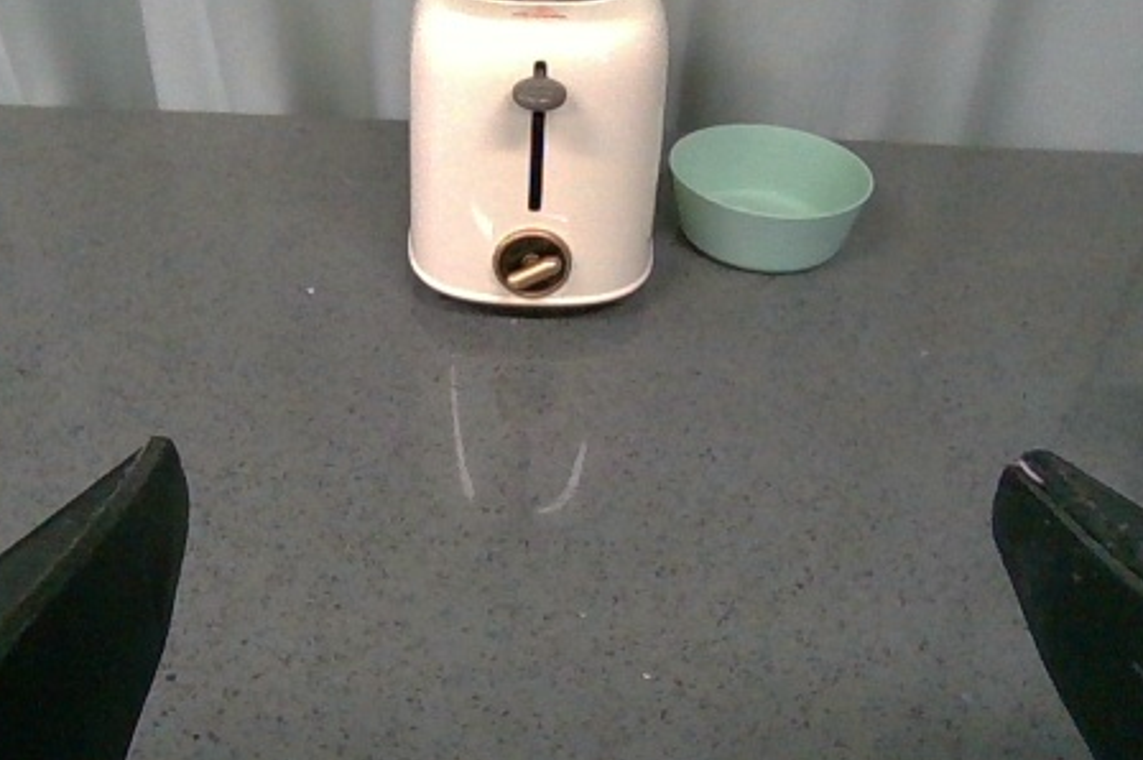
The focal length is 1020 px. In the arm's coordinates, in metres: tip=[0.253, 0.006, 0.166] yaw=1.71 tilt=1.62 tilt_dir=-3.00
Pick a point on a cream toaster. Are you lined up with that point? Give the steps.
Cream toaster: pixel (539, 85)
Where the gripper would land if it went straight down: below the image
Gap right in the image ≈ 0.015 m
Gap up in the image ≈ 0.359 m
Image right, in the arm's axes = (cos(yaw), sin(yaw)) = (cos(1.71), sin(1.71)) = (-0.139, 0.990)
Image up, in the arm's axes = (-sin(yaw), cos(yaw)) = (-0.990, -0.139)
Move = gap right · image right + gap up · image up = 0.015 · (-0.139, 0.990) + 0.359 · (-0.990, -0.139) = (-0.357, -0.035) m
Target = tip + move = (0.253, 0.006) + (-0.357, -0.035) = (-0.104, -0.029) m
Distance to move = √((-0.357)² + (-0.035)²) = 0.359 m
Lined up (within 0.02 m)? 0.359 ≥ 0.02, so no
